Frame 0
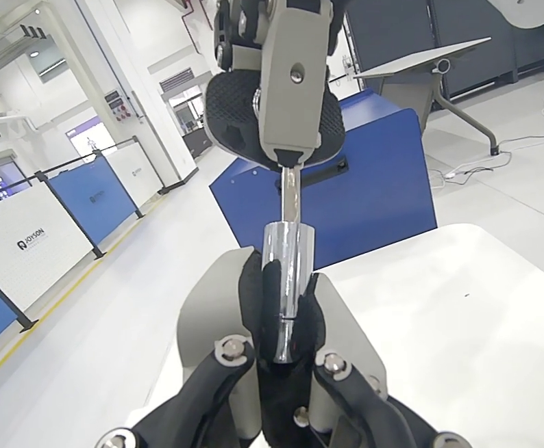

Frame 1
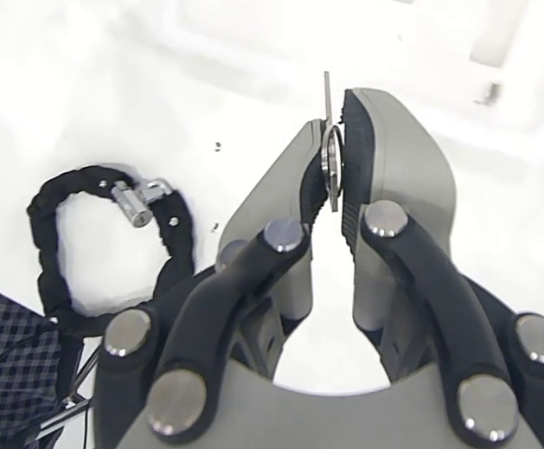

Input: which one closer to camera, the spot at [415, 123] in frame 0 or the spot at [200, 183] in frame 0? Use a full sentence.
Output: Between the spot at [415, 123] in frame 0 and the spot at [200, 183] in frame 0, the one that comes first in depth is the spot at [415, 123] in frame 0.
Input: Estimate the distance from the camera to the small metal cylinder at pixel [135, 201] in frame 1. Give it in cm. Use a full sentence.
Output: The small metal cylinder at pixel [135, 201] in frame 1 has a depth from the camera of 39.9 cm.
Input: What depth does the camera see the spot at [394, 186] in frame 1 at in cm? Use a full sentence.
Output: Looking through the camera, the spot at [394, 186] in frame 1 is about 9.2 cm away.
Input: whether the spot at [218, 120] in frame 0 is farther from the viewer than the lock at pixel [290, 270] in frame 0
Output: Yes.
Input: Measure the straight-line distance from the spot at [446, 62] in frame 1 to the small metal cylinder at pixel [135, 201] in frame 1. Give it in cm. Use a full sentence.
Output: The distance from the spot at [446, 62] in frame 1 to the small metal cylinder at pixel [135, 201] in frame 1 is 29.1 cm.
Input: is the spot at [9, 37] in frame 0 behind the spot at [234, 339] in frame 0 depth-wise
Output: Yes.
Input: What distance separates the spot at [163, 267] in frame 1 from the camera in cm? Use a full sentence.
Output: The estimated depth of the spot at [163, 267] in frame 1 from the camera is 44.0 cm.
